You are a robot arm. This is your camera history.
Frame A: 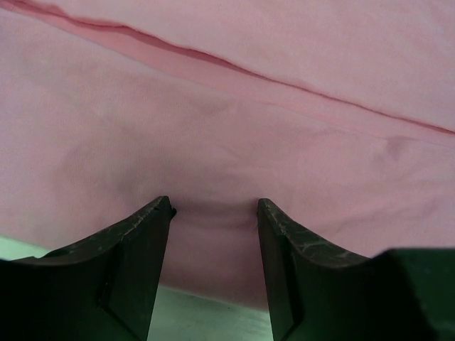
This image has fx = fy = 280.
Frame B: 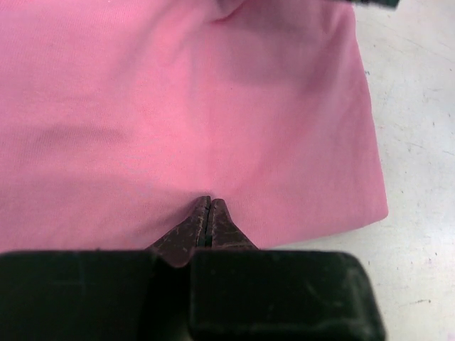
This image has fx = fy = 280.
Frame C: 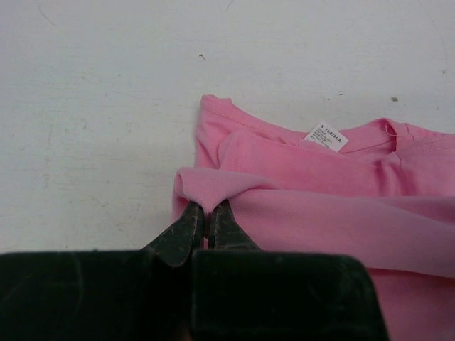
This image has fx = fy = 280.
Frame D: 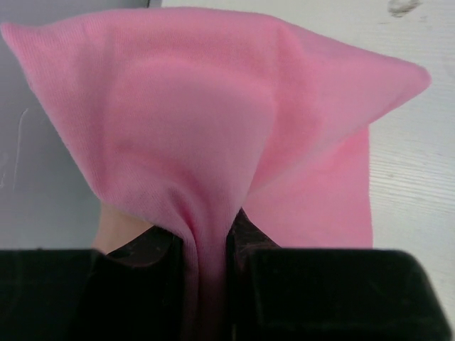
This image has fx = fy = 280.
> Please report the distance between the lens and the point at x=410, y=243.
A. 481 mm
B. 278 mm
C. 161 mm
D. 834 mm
B. 278 mm
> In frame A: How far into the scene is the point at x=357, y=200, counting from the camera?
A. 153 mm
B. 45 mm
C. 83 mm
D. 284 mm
A. 153 mm
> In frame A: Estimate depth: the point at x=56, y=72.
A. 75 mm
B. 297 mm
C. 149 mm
C. 149 mm
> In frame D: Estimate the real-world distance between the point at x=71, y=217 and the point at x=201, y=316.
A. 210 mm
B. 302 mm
B. 302 mm
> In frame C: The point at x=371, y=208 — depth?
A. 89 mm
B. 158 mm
B. 158 mm
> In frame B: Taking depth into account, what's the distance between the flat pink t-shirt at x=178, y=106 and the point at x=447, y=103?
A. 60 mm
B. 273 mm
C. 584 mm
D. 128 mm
B. 273 mm
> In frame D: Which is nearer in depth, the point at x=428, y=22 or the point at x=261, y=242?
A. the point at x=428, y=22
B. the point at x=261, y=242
B. the point at x=261, y=242
